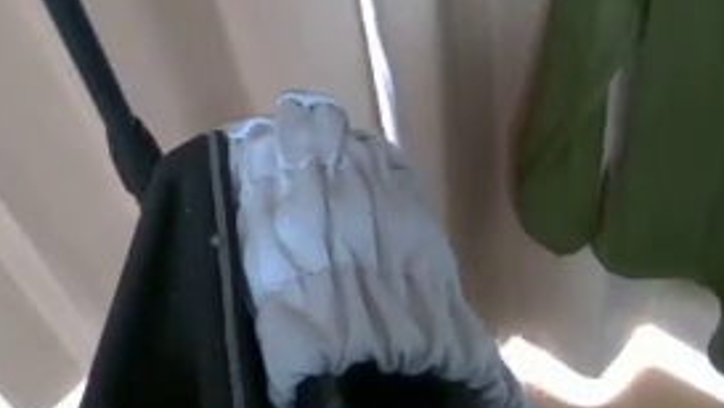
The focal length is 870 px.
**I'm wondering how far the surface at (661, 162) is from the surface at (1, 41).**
Taking depth into account, the surface at (1, 41) and the surface at (661, 162) are 565 millimetres apart.

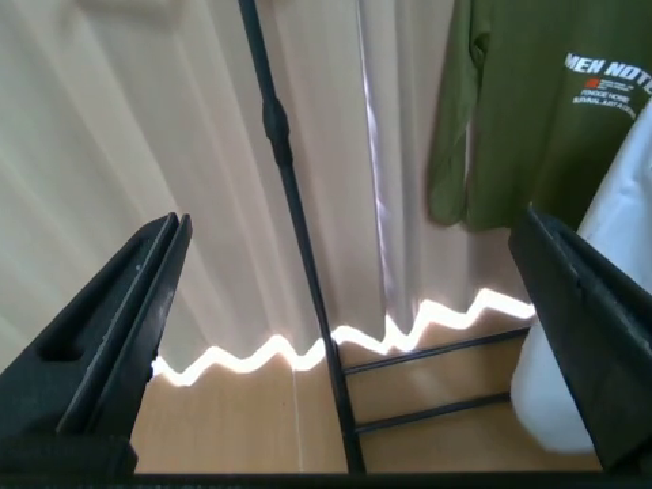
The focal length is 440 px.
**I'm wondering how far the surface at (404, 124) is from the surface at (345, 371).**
Taking depth into account, the surface at (345, 371) and the surface at (404, 124) are 714 millimetres apart.

